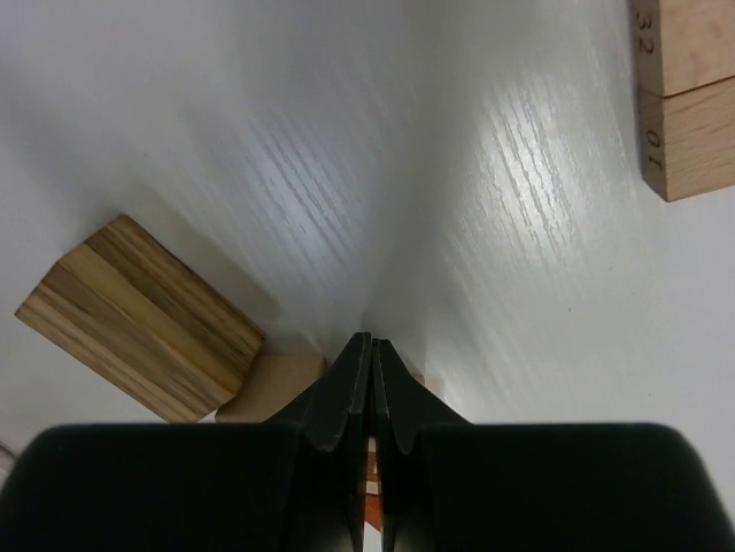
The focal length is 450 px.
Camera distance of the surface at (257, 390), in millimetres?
146 millimetres
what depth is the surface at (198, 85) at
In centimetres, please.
11.3 centimetres
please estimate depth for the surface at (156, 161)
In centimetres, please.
12.5 centimetres
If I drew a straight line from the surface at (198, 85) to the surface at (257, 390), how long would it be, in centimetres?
9.1 centimetres
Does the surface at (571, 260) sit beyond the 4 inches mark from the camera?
Yes
